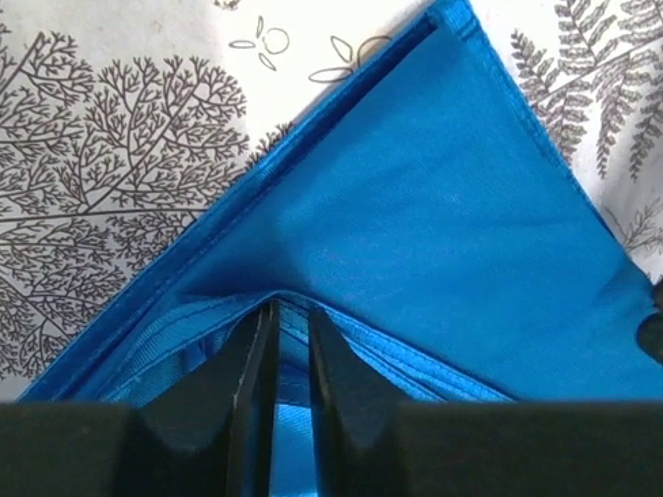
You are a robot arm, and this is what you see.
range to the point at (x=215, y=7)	0.113 m
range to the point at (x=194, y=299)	0.141 m
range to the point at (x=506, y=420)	0.035 m
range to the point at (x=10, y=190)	0.115 m
